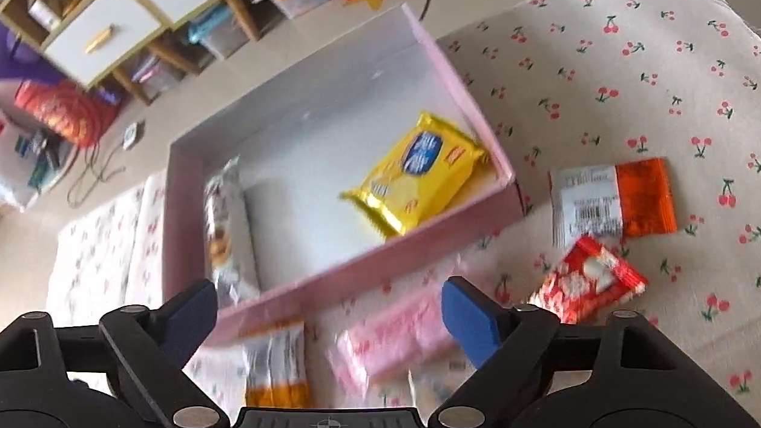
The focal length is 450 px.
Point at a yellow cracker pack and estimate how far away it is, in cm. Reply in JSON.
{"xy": [411, 186], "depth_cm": 27.8}
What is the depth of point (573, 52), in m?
0.289
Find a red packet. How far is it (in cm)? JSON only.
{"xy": [589, 282], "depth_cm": 19.2}
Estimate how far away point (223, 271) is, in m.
0.310
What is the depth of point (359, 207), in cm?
29.1
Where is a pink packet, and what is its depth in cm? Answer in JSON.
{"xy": [407, 334], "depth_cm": 22.9}
